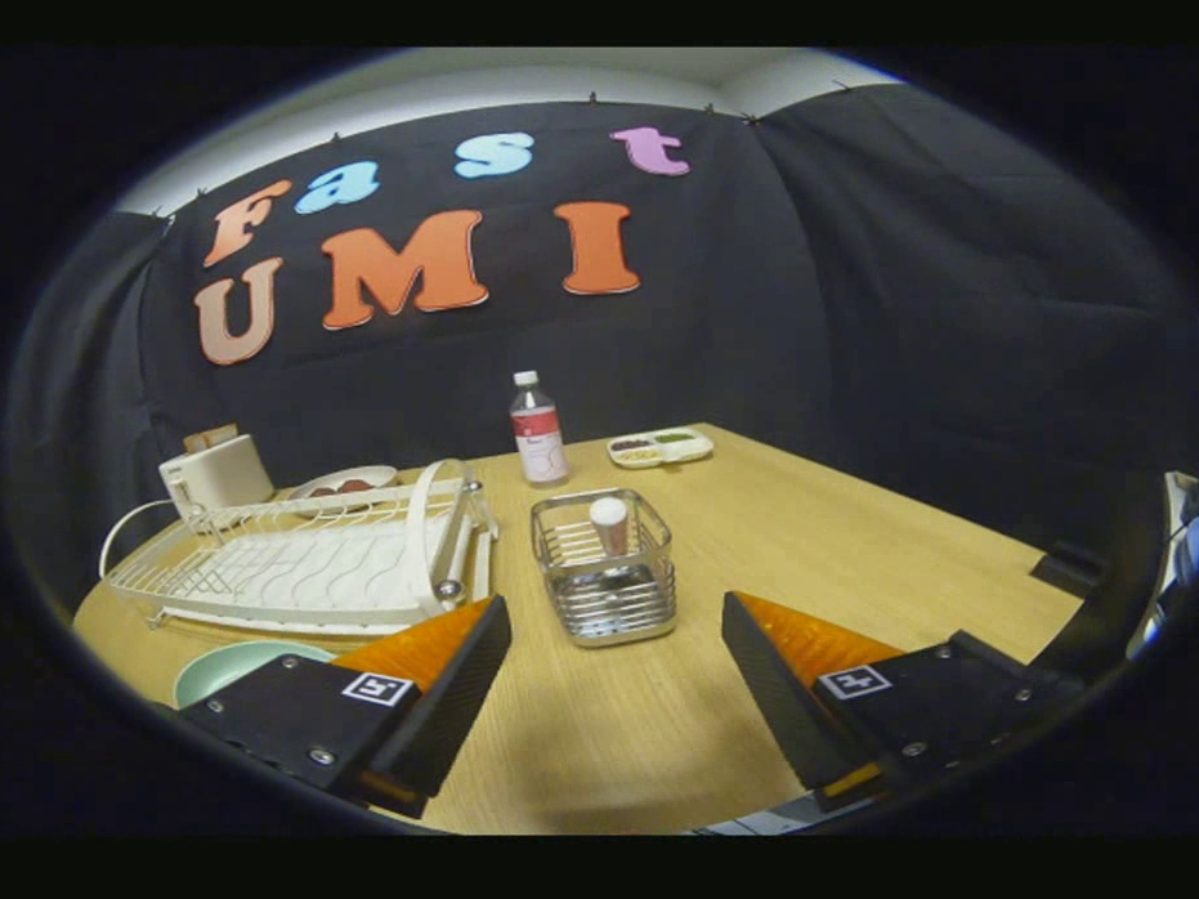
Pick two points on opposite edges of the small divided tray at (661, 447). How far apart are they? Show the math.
True size ≈ 16.3 cm
Edges: (609, 456), (711, 441)
Apparent size = sqrt((711 - 609)^2 + (456 - 441)^2) = 103 px
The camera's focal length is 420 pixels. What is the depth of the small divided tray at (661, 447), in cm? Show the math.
Distance from the camera = focal length * true size / apparent size = 420 * 16.3 / 103 = 66.5 cm
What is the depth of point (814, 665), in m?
0.09
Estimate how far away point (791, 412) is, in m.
0.90
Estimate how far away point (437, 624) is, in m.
0.12
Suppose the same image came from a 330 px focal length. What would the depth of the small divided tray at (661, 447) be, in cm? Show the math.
Distance from the camera = focal length * true size / apparent size = 330 * 16.3 / 103 = 52.2 cm
